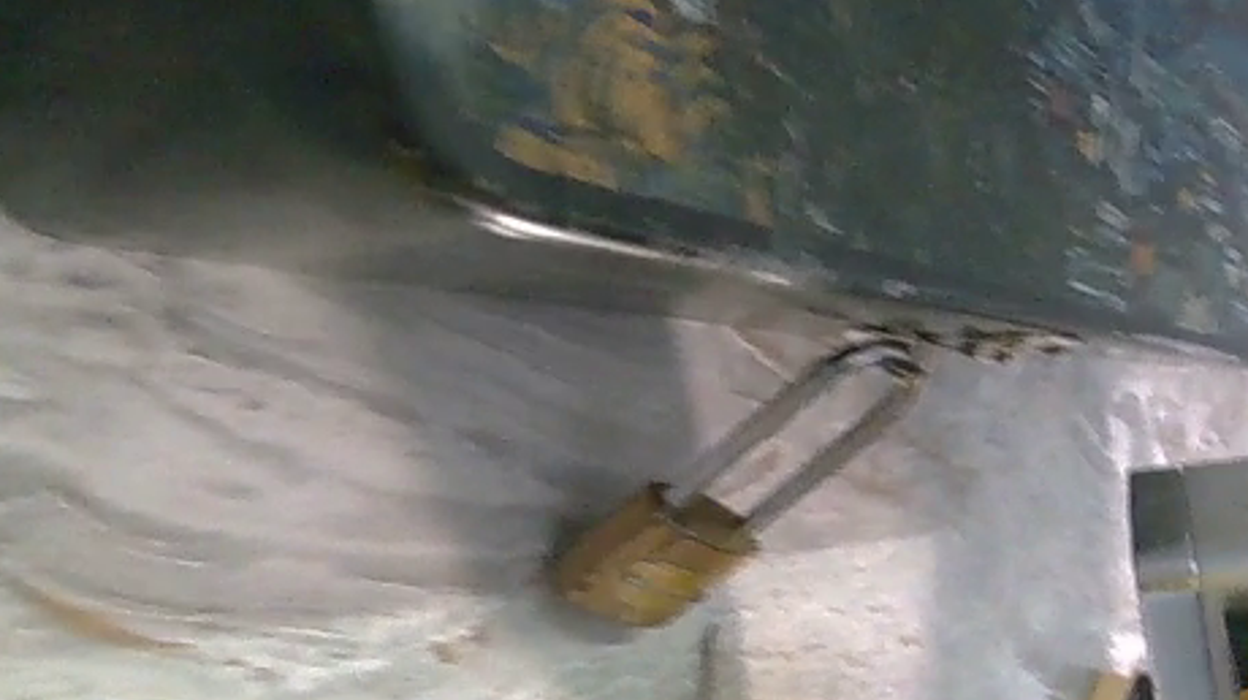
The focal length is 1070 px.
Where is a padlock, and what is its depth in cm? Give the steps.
Pixel: (671, 543)
Opposite edges: (585, 608), (918, 361)
Apparent span = √((918 - 585)² + (608 - 361)²) = 415 px
Physical span ≈ 7.2 cm
Distance = focal length · physical span / apparent span = 1070 · 7.2 / 415 = 18.6 cm
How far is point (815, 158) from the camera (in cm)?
10.2
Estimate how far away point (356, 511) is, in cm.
16.2
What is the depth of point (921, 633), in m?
0.301
